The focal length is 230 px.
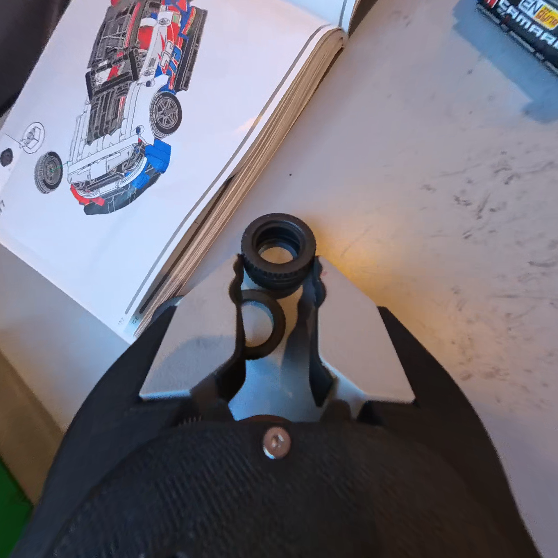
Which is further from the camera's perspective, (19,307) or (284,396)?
(19,307)

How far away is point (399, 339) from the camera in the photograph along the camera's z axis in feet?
0.26

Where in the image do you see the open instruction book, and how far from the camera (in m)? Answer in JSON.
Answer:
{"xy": [151, 151], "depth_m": 0.149}

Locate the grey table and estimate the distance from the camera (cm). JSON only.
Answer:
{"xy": [423, 211], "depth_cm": 15.4}

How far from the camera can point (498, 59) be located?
16.4 cm

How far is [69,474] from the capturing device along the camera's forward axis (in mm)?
48

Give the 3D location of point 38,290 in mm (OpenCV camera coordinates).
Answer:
(-177, 8, 173)

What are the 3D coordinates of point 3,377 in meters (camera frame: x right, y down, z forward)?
(-0.195, 0.070, 0.165)

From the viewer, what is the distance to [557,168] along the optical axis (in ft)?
0.49

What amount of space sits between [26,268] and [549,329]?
35.2 cm

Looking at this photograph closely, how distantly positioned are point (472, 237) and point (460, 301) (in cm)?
4.2

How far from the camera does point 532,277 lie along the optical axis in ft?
0.46

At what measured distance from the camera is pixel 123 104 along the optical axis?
15.6cm

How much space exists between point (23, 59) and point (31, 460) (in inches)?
11.89

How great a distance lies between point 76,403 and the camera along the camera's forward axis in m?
0.16

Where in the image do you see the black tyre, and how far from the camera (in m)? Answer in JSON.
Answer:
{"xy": [278, 252], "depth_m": 0.158}

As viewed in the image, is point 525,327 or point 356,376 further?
point 525,327

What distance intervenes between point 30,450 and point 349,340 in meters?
0.23

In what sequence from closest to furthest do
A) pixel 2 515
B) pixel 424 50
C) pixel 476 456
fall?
1. pixel 476 456
2. pixel 2 515
3. pixel 424 50

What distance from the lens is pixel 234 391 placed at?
0.08 m
